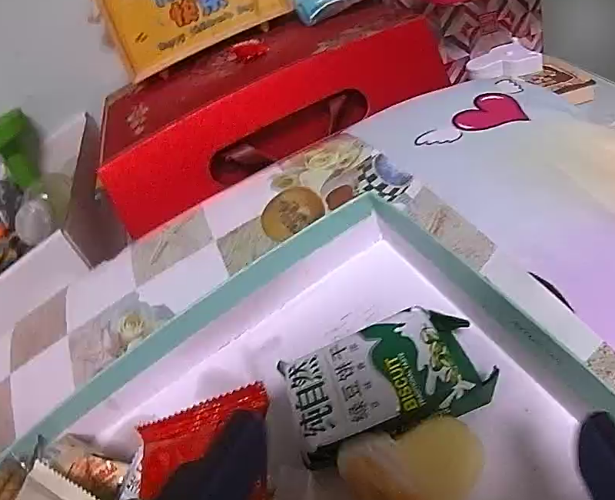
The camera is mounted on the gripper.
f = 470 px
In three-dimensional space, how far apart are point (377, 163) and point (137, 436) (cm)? roughly 21.7cm
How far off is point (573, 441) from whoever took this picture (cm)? Depth: 14.0cm.
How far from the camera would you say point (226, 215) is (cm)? Estimated at 32.2cm.
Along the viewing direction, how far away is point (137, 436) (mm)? 221mm.
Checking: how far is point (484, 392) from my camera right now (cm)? Maybe 15.5cm.
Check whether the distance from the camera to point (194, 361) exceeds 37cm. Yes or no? No.
